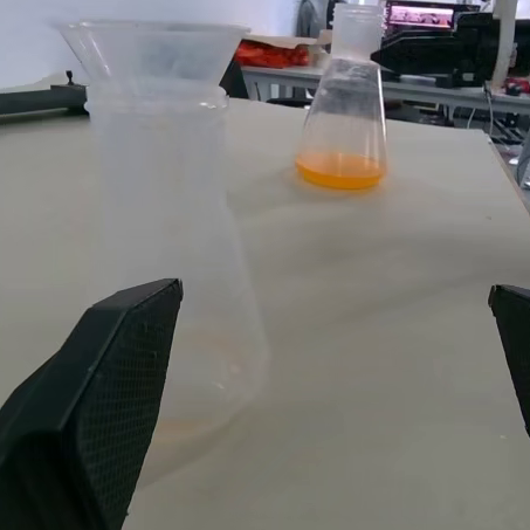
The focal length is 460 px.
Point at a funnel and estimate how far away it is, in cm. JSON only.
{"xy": [157, 45], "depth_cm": 12.9}
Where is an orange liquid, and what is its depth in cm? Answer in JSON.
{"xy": [352, 172], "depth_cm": 45.4}
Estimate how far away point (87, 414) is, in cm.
6.0
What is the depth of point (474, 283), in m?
0.321
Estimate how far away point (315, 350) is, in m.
0.244
